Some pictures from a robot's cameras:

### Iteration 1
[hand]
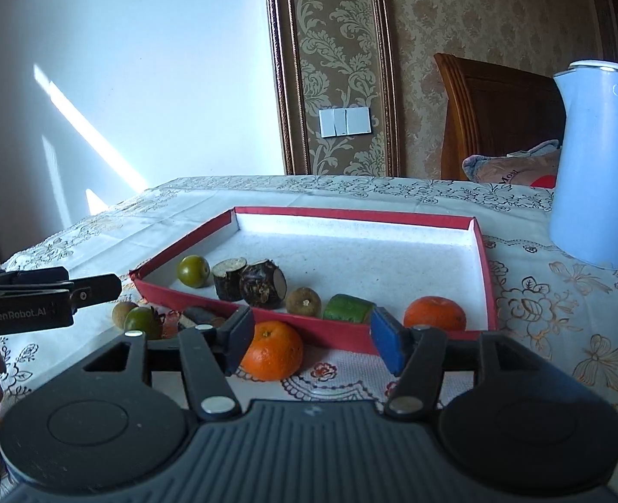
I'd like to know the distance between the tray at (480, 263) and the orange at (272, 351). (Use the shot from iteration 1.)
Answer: ~19.9 cm
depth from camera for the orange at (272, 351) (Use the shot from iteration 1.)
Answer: ~19.5 cm

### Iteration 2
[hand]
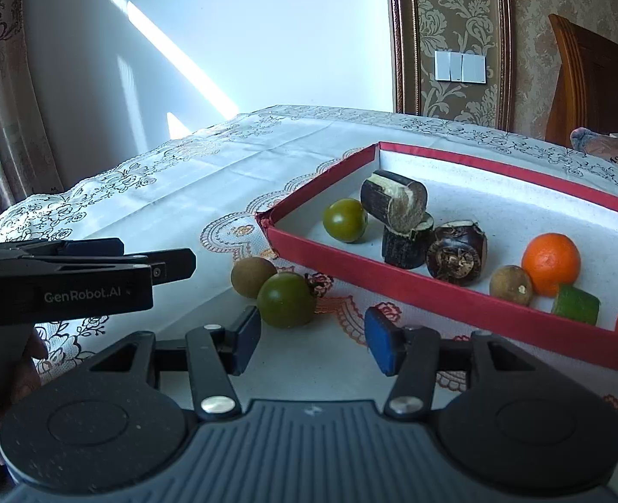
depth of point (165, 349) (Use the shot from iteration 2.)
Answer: ~8.2 cm
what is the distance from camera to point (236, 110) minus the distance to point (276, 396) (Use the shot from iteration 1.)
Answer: ~72.3 cm
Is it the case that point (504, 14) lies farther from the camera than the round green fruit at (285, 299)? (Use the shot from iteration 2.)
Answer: Yes
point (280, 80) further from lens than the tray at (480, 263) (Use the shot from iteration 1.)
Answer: Yes
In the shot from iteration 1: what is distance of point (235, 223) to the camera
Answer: ~43.6 cm
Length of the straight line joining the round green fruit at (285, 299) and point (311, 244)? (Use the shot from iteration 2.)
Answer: ~4.5 cm
